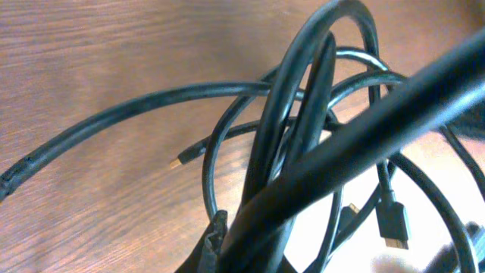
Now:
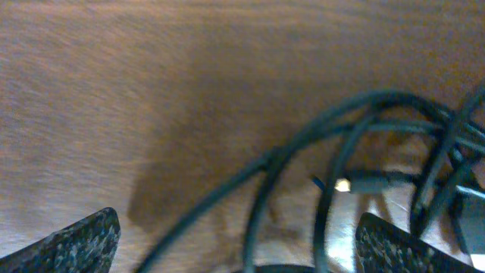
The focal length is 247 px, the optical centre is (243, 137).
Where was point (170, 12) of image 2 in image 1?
[146, 36]
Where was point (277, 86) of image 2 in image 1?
[201, 59]
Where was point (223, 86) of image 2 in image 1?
[178, 64]
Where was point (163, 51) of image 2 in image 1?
[148, 54]
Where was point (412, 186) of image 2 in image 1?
[269, 89]
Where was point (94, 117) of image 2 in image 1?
[128, 88]
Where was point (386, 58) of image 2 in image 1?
[242, 37]
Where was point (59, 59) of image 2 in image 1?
[104, 66]
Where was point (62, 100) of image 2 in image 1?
[112, 83]
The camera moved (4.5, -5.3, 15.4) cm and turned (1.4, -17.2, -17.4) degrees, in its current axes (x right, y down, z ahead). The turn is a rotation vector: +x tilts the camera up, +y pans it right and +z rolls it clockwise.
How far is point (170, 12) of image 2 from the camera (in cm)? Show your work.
Same point in image 1: (146, 36)
Lens distortion: small
With the camera's turn undone = (146, 36) rotated by (-1.4, 17.2, 17.4) degrees = (255, 36)
Disparity in x = 255 - 170 = 85 px
Pixels from centre = 255 - 243 = 12 px
Depth = (focal length * move right - pixels from centre * move ahead) / disparity = (247 * 4.5 - 12 * 15.4) / 85 = (1111.5 - 184.8) / 85 = 926.7 / 85 = 10.9 cm
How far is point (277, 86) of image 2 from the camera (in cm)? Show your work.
Same point in image 1: (201, 59)
Lens distortion: small
With the camera's turn undone = (201, 59) rotated by (-1.4, 17.2, 17.4) degrees = (299, 67)
Disparity in x = 299 - 277 = 22 px
Pixels from centre = 299 - 243 = 56 px
Depth = (focal length * move right - pixels from centre * move ahead) / disparity = (247 * 4.5 - 56 * 15.4) / 22 = (1111.5 - 862.4) / 22 = 249.1 / 22 = 11.3 cm
